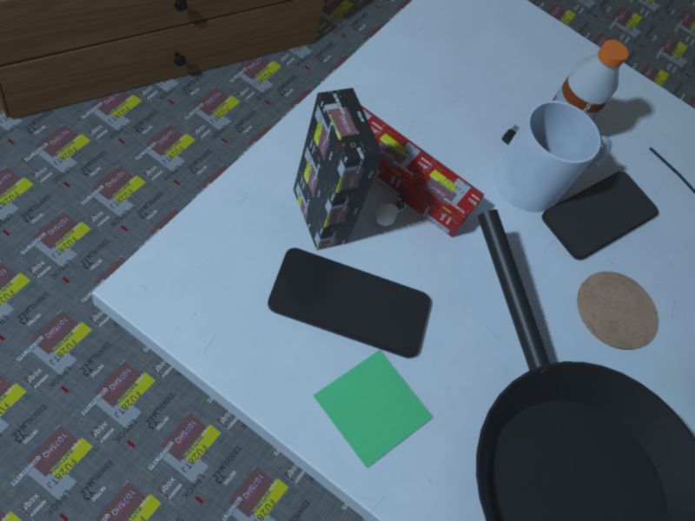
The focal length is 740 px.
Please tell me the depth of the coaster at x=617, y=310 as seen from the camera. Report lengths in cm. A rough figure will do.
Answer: About 83 centimeters
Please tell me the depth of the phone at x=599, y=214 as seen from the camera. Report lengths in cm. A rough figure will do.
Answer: About 88 centimeters
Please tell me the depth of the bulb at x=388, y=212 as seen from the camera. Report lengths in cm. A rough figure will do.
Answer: About 80 centimeters
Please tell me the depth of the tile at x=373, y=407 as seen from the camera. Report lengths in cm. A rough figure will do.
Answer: About 71 centimeters
